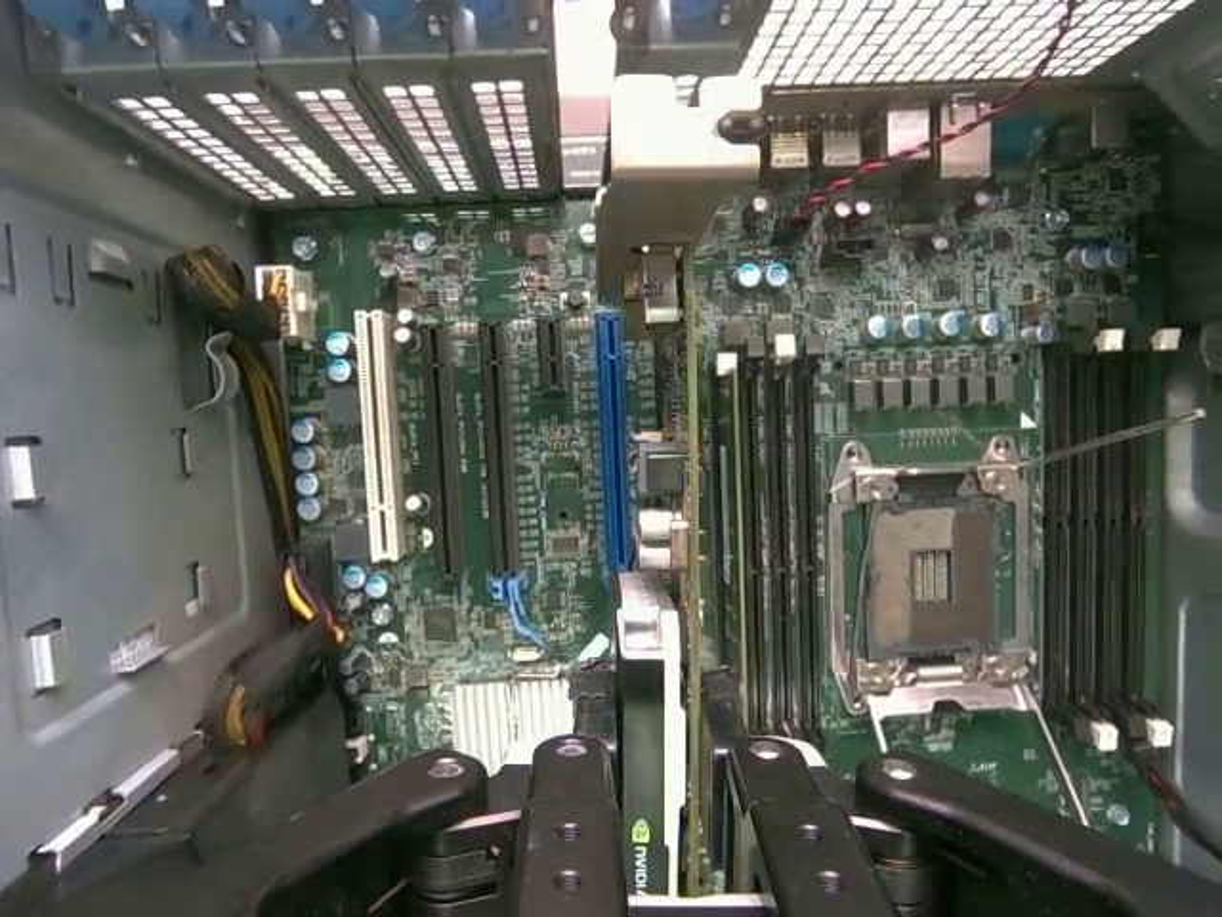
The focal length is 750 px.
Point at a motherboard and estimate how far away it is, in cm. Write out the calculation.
Position in the image: (909, 352)
Edge pixels: (337, 563), (1156, 487)
Apparent size = sqrt((1156 - 337)**2 + (563 - 487)**2) = 823 px
Actual size ~ 30.4 cm
Distance from the camera = focal length * actual size / apparent size = 750 * 30.4 / 823 = 27.7 cm
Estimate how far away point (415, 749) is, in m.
0.277
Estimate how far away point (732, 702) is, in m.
0.136
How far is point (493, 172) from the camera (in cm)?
23.5
